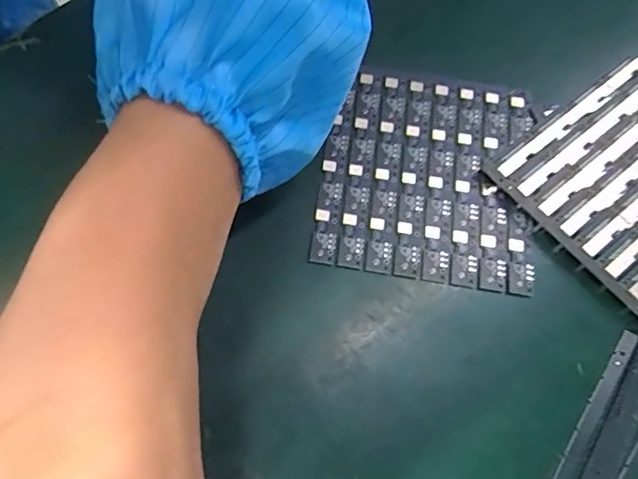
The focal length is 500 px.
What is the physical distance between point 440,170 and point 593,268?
7.6 centimetres

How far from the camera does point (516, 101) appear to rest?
0.27 metres

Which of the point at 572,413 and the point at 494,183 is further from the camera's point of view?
the point at 494,183

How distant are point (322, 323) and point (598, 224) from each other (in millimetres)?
127

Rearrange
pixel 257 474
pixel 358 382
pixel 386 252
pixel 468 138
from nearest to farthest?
pixel 257 474, pixel 358 382, pixel 386 252, pixel 468 138

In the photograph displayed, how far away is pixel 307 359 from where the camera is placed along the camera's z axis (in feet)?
0.67

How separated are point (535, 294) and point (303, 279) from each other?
99 mm

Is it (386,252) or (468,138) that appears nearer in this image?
(386,252)

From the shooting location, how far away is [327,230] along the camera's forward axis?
0.23 meters

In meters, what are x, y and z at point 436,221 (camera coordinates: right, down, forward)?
(0.051, -0.007, 0.235)

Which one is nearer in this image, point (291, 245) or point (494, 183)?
point (291, 245)

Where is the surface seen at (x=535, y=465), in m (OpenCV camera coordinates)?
(0.083, 0.088, 0.201)

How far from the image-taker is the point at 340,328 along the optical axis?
21.1 centimetres

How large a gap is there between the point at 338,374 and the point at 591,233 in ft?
0.41

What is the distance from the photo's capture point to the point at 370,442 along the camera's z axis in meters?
0.20

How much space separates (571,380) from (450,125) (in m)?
0.12

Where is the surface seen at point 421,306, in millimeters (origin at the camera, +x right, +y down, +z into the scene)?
(43, 29, 221)

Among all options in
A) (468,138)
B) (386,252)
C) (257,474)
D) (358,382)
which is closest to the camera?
(257,474)

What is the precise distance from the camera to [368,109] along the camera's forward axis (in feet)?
0.83

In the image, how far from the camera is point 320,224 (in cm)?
22.6

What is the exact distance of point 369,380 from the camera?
20.6 centimetres

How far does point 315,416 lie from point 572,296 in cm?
12.2

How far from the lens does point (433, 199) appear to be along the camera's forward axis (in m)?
0.24
